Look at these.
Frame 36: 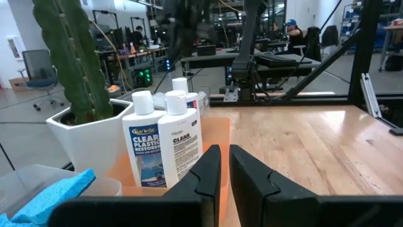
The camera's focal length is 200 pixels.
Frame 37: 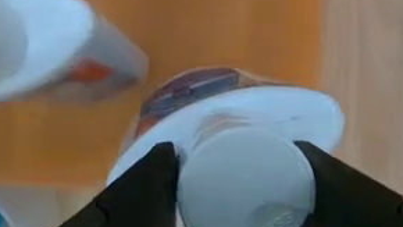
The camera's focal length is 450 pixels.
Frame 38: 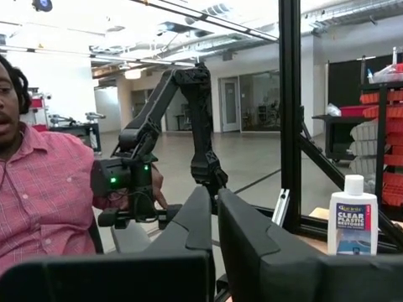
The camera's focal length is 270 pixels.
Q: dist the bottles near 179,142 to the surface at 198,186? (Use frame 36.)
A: 0.214m.
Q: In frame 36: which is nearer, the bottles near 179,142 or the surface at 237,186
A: The surface at 237,186.
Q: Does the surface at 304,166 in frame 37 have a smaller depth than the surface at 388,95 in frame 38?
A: Yes.
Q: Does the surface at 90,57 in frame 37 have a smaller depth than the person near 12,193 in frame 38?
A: Yes.
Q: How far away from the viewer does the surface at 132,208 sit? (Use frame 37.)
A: 0.073m.
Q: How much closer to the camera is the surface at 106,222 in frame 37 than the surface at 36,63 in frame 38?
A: 4.443m.
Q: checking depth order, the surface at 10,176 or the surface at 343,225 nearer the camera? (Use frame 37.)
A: The surface at 343,225.
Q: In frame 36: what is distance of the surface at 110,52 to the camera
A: 4.034m.
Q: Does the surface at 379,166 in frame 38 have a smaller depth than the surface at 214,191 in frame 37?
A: No.
